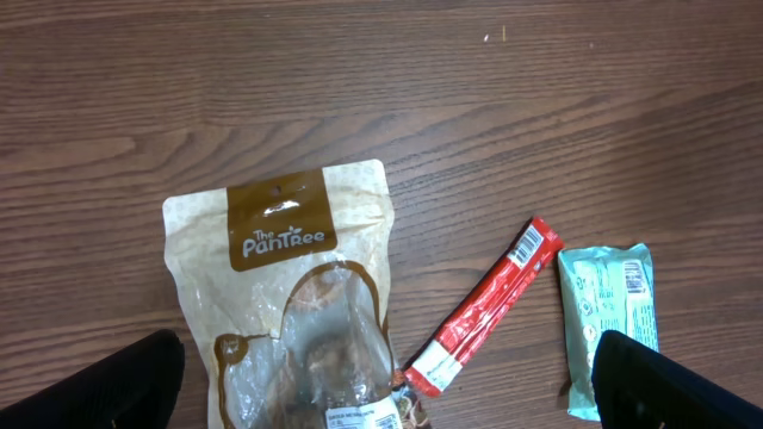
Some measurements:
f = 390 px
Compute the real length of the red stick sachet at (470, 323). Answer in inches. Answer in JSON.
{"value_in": 6.2}

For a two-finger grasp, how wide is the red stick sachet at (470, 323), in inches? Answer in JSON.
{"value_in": 1.2}

